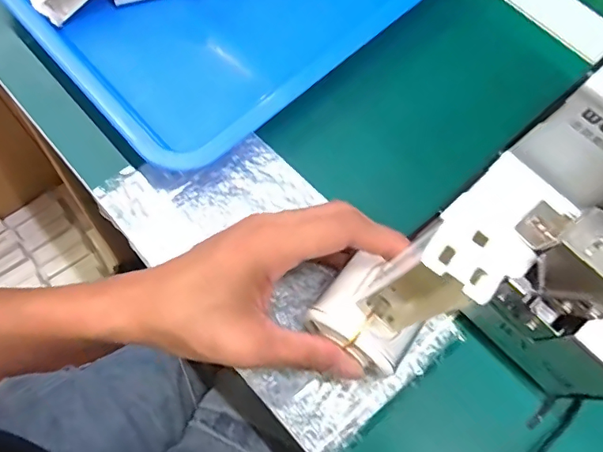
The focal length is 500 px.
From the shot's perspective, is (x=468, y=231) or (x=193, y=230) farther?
(x=193, y=230)

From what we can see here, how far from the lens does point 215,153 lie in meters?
0.323

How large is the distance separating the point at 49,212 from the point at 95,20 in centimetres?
70.4

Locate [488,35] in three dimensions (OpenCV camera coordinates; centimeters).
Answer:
(15.3, -16.1, 45.2)

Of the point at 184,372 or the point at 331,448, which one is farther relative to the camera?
the point at 184,372

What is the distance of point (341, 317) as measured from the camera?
280mm

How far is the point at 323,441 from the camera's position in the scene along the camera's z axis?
0.309 meters

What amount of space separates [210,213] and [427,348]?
0.539 ft

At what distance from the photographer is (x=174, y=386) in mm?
461

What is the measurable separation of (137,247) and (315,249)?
5.34 inches

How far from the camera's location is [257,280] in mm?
266

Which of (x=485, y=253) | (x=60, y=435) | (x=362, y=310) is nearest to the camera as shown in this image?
(x=485, y=253)

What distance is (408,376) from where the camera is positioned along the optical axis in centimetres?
32.9

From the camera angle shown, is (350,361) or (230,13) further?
(230,13)

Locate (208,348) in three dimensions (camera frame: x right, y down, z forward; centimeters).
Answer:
(-5.1, 6.6, 26.6)

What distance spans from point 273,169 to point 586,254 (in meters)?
0.187

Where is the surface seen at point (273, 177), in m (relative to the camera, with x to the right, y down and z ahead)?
(-0.022, -0.034, 0.355)

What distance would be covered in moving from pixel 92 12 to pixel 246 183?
18.9 cm

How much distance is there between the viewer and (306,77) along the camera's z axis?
0.351m

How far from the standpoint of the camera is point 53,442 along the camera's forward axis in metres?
0.403

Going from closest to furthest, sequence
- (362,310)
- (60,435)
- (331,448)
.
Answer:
(362,310)
(331,448)
(60,435)

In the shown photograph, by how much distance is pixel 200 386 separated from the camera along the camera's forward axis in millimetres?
475
